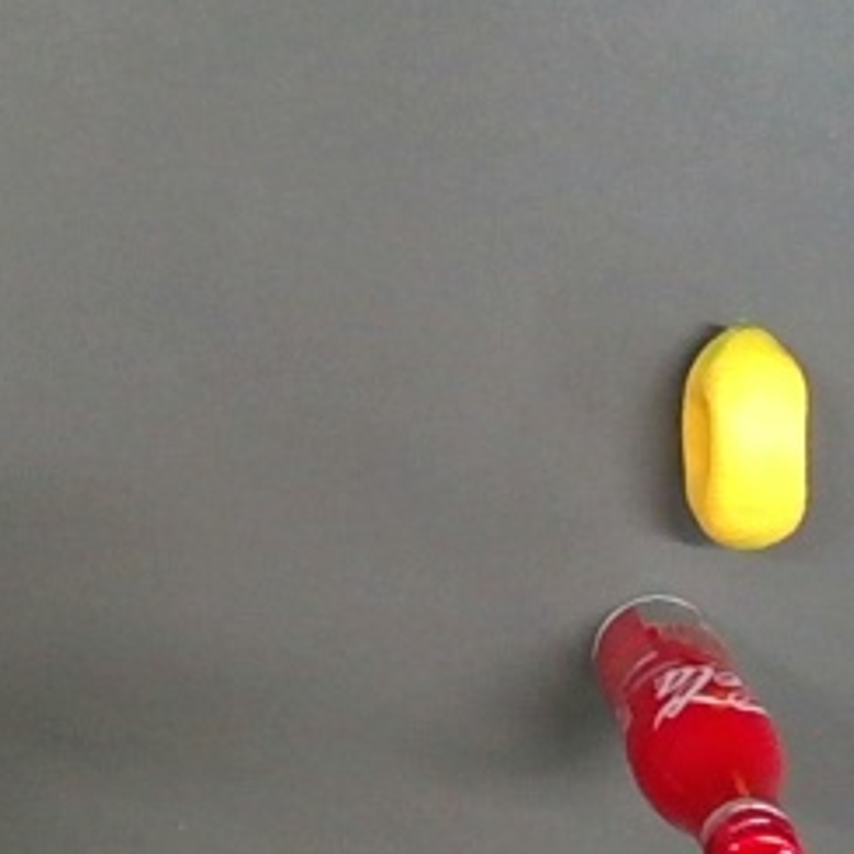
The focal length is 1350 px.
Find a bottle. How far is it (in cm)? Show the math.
Location: (705, 747)
Edge pixels: (646, 790), (763, 714)
Size in the image = sqrt((763 - 646)^2 + (790 - 714)^2) = 140 px
Real size ≈ 4.9 cm
Distance from the camera = focal length * real size / size in the image = 1350 * 4.9 / 140 = 47.3 cm
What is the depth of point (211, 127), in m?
0.51
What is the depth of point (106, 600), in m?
0.57
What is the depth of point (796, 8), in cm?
49.6
